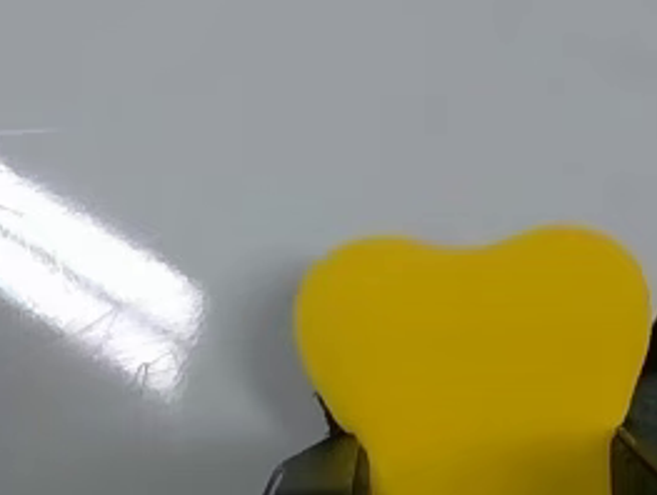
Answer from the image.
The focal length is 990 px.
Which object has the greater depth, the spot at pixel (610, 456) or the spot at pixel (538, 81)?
the spot at pixel (538, 81)

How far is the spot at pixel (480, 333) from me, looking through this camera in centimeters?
10.1 centimetres

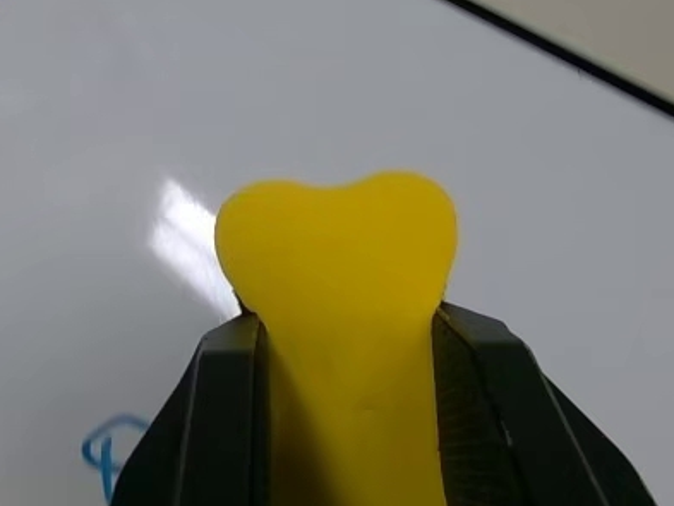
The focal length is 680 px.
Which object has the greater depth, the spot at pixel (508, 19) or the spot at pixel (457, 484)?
the spot at pixel (508, 19)

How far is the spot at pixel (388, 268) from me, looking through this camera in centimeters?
9.8 centimetres

